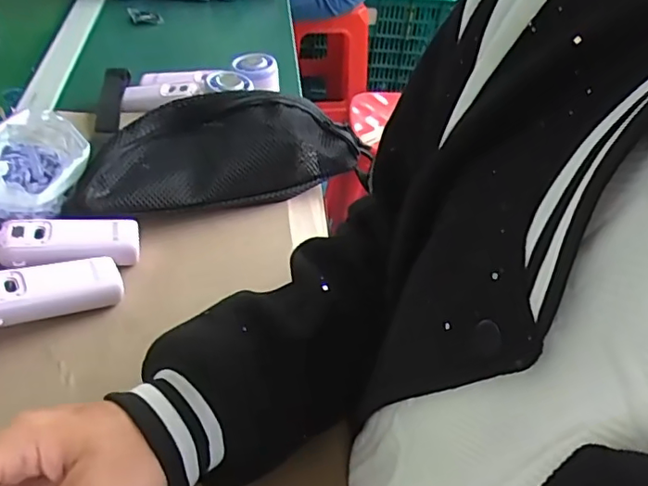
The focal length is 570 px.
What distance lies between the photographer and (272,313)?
0.366m

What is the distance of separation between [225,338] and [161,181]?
0.232 meters

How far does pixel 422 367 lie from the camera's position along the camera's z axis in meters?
0.260

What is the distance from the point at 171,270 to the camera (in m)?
0.495

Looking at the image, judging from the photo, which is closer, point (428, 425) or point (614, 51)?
point (614, 51)

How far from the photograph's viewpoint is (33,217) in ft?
1.587

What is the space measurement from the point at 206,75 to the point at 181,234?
256 millimetres

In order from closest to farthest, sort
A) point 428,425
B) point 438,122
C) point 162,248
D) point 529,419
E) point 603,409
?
point 603,409, point 529,419, point 428,425, point 438,122, point 162,248

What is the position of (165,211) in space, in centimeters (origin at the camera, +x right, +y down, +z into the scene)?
(-14.2, -2.9, 51.4)

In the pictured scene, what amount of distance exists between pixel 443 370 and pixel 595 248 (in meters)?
0.083

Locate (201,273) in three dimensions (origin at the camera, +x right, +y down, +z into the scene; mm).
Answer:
(-106, 26, 499)

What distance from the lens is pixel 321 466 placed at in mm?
352

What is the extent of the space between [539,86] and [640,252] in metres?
0.085

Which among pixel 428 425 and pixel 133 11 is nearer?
pixel 428 425

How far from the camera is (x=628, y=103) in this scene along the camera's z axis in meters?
0.205

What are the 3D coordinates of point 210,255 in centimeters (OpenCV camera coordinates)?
(-10.1, 1.1, 51.1)

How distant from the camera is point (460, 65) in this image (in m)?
0.282

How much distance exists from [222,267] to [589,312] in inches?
14.14

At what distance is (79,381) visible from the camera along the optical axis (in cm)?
41.4

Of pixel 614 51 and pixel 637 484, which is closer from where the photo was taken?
pixel 637 484

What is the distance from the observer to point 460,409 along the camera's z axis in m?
0.237

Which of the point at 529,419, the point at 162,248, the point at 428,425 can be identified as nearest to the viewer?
the point at 529,419

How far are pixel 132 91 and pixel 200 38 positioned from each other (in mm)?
372
